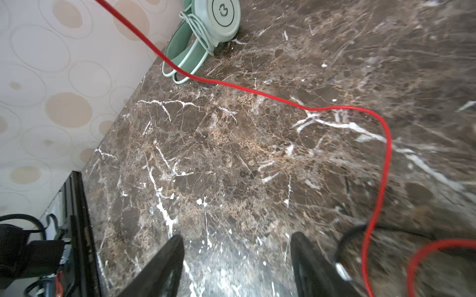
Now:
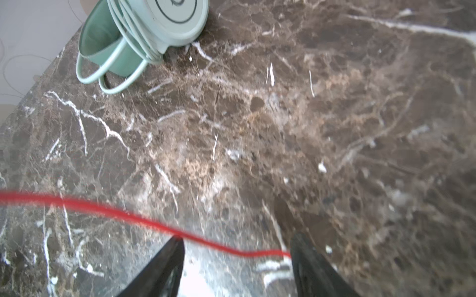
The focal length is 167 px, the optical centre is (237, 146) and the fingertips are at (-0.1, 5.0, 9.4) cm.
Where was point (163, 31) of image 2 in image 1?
[217, 32]
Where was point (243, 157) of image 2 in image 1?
[274, 80]
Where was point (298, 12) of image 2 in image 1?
[297, 1]
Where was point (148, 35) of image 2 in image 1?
[209, 35]
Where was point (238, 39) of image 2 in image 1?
[261, 27]
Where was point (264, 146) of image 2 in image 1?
[286, 70]
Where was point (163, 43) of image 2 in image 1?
[216, 40]
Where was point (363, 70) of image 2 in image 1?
[341, 11]
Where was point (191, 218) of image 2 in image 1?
[246, 122]
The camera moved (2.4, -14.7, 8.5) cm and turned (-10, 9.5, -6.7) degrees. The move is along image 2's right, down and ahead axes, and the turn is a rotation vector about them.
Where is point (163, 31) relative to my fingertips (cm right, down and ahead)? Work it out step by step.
In image 1: (217, 32)
Lens distortion: small, but non-square pixels can throw off triangulation
Estimated depth ≈ 19.5 cm
Right of the camera ≈ -8.6 cm
Down from the camera ≈ -12.6 cm
Offset = (right, down, depth) - fingertips = (-8.6, -12.6, 19.5) - (-0.1, 5.0, 9.4) = (-8.5, -17.6, 10.1) cm
Is that point where the fingertips would close? no
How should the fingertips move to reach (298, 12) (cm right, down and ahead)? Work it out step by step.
In image 1: (297, 1)
Lens distortion: small, but non-square pixels can throw off triangulation
Estimated depth ≈ 19.2 cm
Right of the camera ≈ 7.0 cm
Down from the camera ≈ -14.4 cm
Offset = (right, down, depth) - fingertips = (7.0, -14.4, 19.2) - (-0.1, 5.0, 9.4) = (7.1, -19.4, 9.8) cm
Is that point where the fingertips would close? no
